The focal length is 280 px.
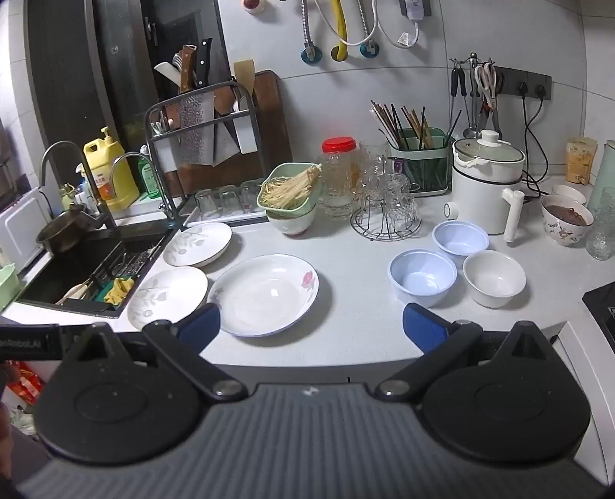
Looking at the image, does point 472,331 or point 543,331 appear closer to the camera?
point 472,331

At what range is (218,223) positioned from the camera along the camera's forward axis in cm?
71.6

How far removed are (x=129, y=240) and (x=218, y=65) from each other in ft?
2.120

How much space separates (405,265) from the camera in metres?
0.495

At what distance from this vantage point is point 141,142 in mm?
954

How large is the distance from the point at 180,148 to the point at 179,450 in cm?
74.2

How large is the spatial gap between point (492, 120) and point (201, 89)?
0.744m

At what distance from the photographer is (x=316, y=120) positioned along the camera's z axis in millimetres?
757

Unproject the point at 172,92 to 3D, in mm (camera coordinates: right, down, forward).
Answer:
(-508, -525, 860)

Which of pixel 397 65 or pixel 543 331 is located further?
pixel 397 65

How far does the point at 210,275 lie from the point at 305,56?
23.73 inches

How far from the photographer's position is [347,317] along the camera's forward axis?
0.445 metres

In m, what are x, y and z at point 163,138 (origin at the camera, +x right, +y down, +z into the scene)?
(-0.374, -0.247, 0.627)

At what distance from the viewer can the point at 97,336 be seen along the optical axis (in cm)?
6.6

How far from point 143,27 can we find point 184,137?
575mm

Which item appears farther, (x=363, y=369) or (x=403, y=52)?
(x=403, y=52)

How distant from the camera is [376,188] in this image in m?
0.660

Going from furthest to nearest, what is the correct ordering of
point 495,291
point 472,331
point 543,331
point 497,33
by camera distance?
1. point 497,33
2. point 495,291
3. point 543,331
4. point 472,331

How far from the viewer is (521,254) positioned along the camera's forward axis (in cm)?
48.3

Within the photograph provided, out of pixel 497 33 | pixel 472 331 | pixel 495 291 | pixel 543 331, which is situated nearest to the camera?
pixel 472 331

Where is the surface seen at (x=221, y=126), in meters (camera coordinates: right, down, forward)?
(-0.218, -0.265, 0.634)

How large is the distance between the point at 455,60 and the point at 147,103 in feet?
3.403

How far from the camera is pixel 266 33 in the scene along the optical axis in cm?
62.5
